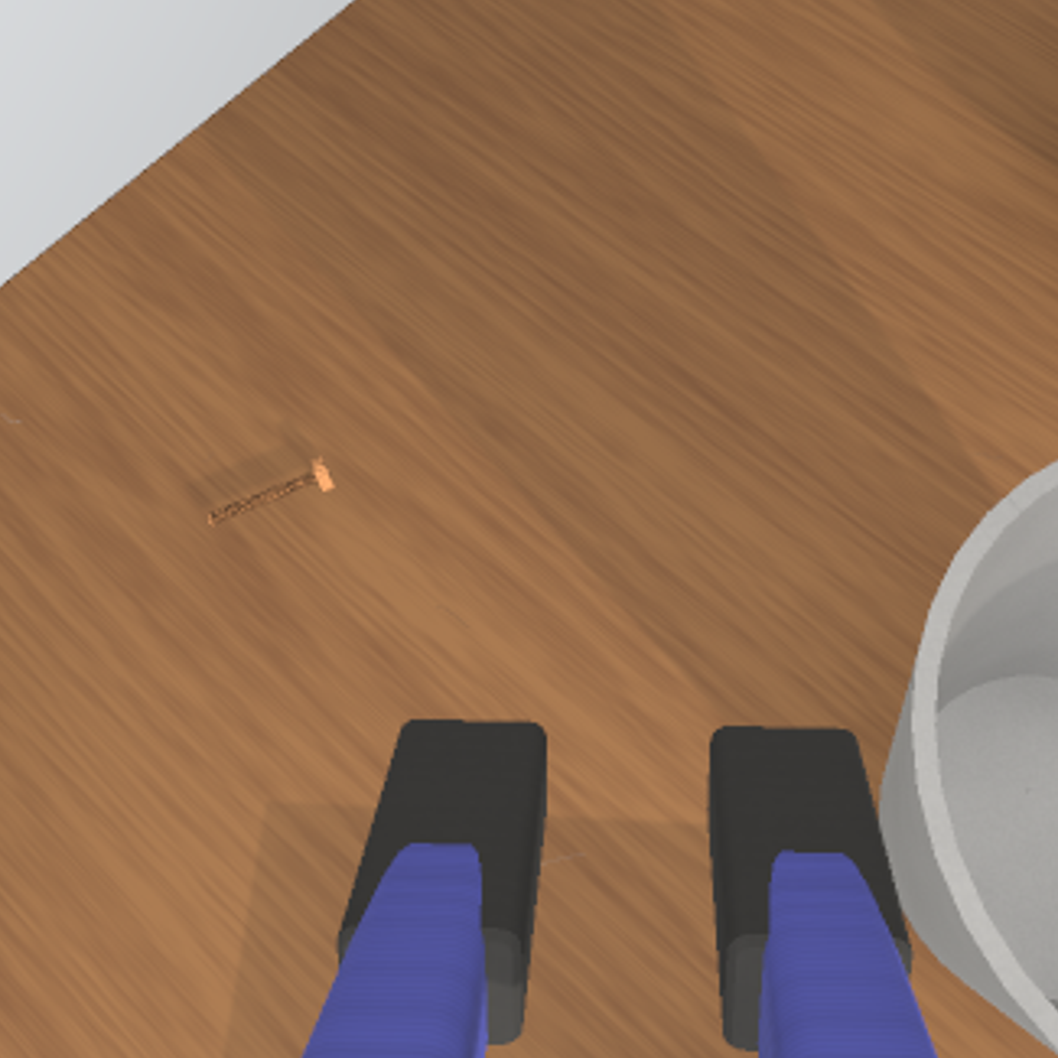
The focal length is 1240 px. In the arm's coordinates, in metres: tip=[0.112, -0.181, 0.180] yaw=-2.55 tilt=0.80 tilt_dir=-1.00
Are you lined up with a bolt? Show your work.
Bolt: at (275, 493)
Where the gripper would land if it went straight down: (614, 891)
Offset right in the image ~ -0.073 m
Offset up in the image ~ 0.076 m
Image right, in the arm's axes = (cos(yaw), sin(yaw)) = (cos(-2.55), sin(-2.55)) = (-0.830, -0.558)
Image up, in the arm's axes = (-sin(yaw), cos(yaw)) = (0.558, -0.830)
Move = offset right * image right + offset up * image up = -0.073 * (-0.830, -0.558) + 0.076 * (0.558, -0.830) = (0.103, -0.022) m
Goal = tip + move = (0.112, -0.181) + (0.103, -0.022) = (0.215, -0.203) m
Length of the move = sqrt(0.103**2 + (-0.022)**2) = 0.105 m
Lined up (within 0.02 m)? 0.105 >= 0.02, so no
